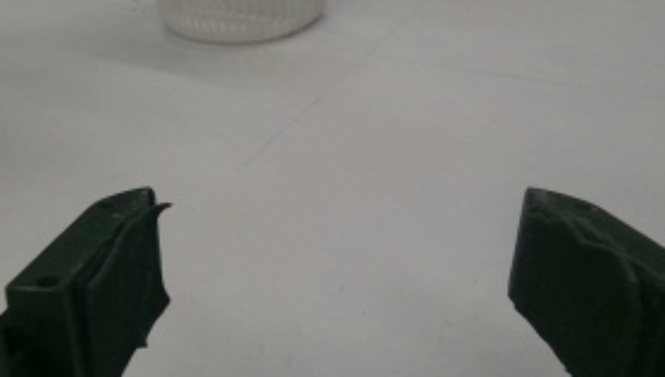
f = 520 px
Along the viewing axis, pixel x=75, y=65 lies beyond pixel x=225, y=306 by 17 cm.
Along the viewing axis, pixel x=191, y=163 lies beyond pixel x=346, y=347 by 8 cm.
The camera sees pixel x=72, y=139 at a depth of 27 cm.
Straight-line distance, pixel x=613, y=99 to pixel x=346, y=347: 19 cm.
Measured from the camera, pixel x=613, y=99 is 26 cm away.
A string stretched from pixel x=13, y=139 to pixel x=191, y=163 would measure 11 cm.
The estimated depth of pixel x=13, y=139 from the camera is 27 cm.
